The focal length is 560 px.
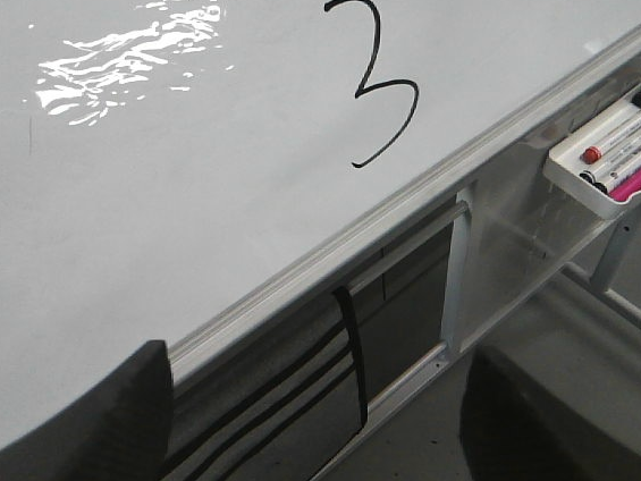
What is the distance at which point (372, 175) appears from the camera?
33.6 centimetres

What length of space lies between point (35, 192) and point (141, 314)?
7.8 cm

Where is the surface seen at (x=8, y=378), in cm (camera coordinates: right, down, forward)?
(-14.5, 6.4, 26.4)

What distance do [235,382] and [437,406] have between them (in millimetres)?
789

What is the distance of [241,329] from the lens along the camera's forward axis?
312 millimetres

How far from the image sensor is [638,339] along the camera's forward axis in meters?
1.155

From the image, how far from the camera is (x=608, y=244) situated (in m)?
1.039

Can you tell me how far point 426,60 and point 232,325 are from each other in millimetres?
194

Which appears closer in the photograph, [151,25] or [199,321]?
[151,25]

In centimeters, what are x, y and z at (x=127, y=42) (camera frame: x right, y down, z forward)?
(-9.0, -9.3, 26.1)

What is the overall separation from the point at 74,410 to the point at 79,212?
199 mm

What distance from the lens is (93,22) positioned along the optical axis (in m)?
0.253

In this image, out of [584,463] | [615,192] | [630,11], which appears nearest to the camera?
[584,463]

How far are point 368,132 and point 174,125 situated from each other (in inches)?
4.47

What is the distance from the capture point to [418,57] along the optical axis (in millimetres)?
335

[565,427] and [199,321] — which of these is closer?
[565,427]

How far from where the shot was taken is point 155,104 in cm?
27.2

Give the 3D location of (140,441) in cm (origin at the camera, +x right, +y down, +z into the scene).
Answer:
(-3.0, 3.4, 9.6)

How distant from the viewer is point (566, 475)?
7.5 centimetres

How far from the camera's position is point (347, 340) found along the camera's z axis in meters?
0.475

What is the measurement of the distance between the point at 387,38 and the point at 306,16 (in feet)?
0.172

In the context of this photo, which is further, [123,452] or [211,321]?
[211,321]

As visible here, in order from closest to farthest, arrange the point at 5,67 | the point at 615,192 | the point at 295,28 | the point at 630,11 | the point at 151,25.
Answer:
the point at 5,67
the point at 151,25
the point at 295,28
the point at 630,11
the point at 615,192
